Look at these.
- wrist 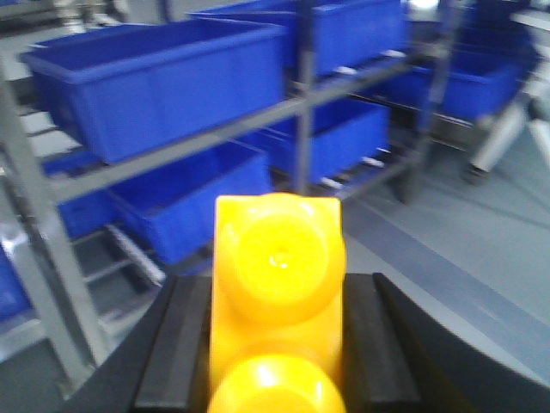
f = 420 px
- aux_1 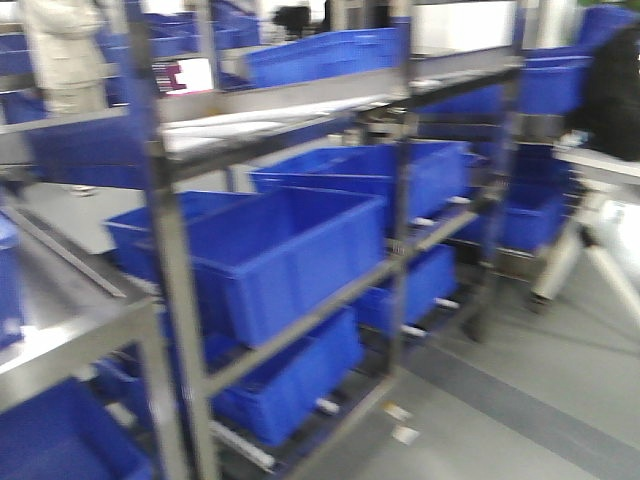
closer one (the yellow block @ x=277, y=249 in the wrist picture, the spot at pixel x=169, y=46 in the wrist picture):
The yellow block @ x=277, y=249 in the wrist picture.
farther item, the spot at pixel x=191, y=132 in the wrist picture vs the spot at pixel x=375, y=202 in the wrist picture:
The spot at pixel x=375, y=202 in the wrist picture.
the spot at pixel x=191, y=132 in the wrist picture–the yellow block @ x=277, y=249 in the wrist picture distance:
3 ft.
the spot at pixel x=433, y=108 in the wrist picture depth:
5 ft.
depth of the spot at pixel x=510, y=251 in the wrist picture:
5 ft.
